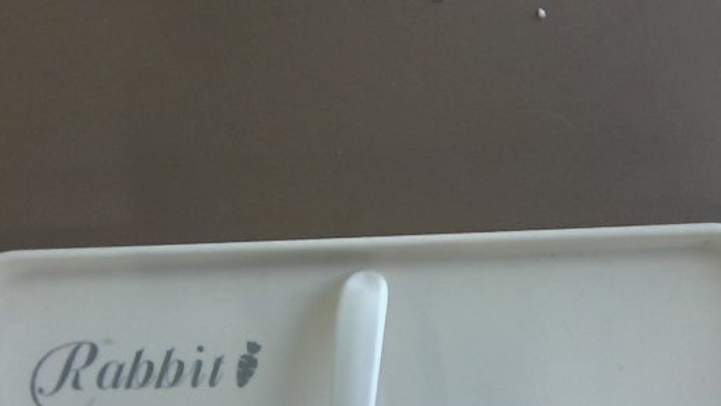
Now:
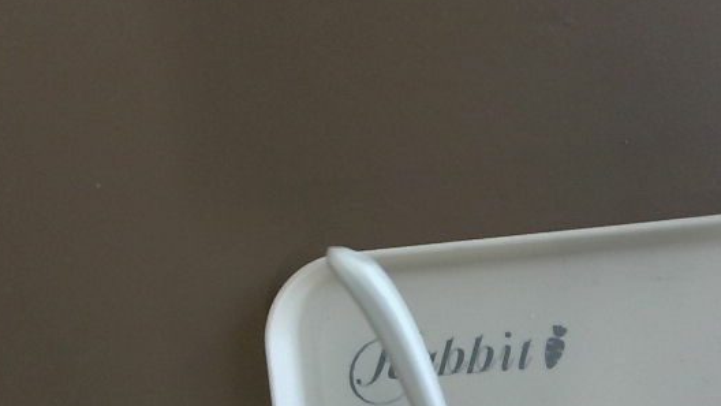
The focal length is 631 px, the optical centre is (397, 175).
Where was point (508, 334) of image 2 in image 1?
[201, 348]
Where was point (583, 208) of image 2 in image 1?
[291, 219]
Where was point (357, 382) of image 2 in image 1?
[38, 390]
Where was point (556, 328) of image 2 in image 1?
[250, 345]
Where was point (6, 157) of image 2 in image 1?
out of view
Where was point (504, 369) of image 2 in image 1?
[193, 386]
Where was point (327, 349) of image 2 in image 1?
[9, 352]
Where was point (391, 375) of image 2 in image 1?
[76, 385]
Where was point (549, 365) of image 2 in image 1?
[240, 384]
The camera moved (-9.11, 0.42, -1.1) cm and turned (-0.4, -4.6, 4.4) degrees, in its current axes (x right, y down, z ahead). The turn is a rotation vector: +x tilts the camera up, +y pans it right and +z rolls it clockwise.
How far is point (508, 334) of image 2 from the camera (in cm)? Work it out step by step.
Match in image 1: (201, 348)
Lens distortion: small
With the camera's turn undone = (201, 348) rotated by (0.4, 4.6, -4.4) degrees = (269, 352)
Disparity in x = 269 - 508 = -239 px
Pixels from centre = 269 - 397 = -128 px
Depth = (focal length * move right - pixels from centre * move ahead) / disparity = (631 * (-9.11) - (-128) * (-1.1)) / (-239) = (-5748.41 - 140.8) / (-239) = -5889.21 / (-239) = 24.6 cm
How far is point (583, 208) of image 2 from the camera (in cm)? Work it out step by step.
Match in image 1: (291, 219)
Lens distortion: small
With the camera's turn undone = (291, 219) rotated by (0.4, 4.6, -4.4) degrees = (346, 220)
Disparity in x = 346 - 583 = -237 px
Pixels from centre = 346 - 397 = -51 px
Depth = (focal length * move right - pixels from centre * move ahead) / disparity = (631 * (-9.11) - (-51) * (-1.1)) / (-237) = (-5748.41 - 56.1) / (-237) = -5804.51 / (-237) = 24.5 cm
